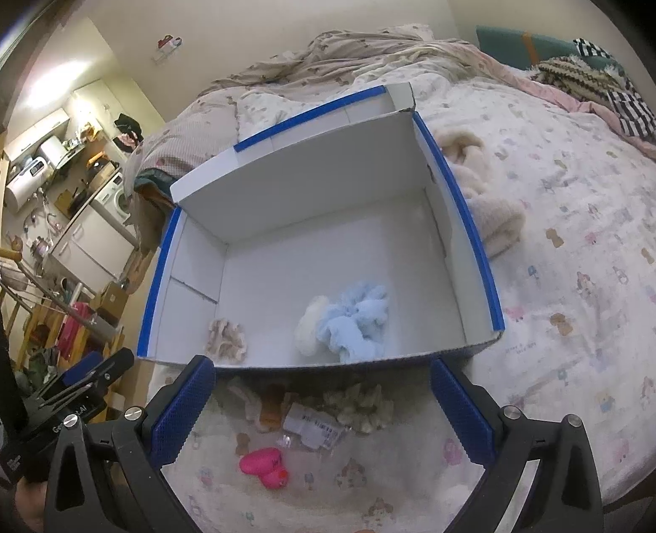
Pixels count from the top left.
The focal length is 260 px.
Please tell me the depth of the point at 508,328 as seen from the camera. Reply in plain English. Answer: Roughly 207 mm.
Please tell me the depth of the point at 194,278 as seen from the camera. Reply in plain English. Answer: Roughly 333 mm.
Please tell me the depth of the point at 412,126 as seen from the camera. Reply in plain English. Answer: Roughly 239 mm.
Please tell me the depth of the point at 201,319 as seen from the camera. Reply in plain English. Answer: Roughly 327 mm.
Please tell me the depth of the point at 433,303 as seen from the camera. Reply in plain English. Answer: Roughly 248 mm.
Please tell me the depth of the point at 363,88 as seen from the camera. Reply in plain English. Answer: Roughly 794 mm.
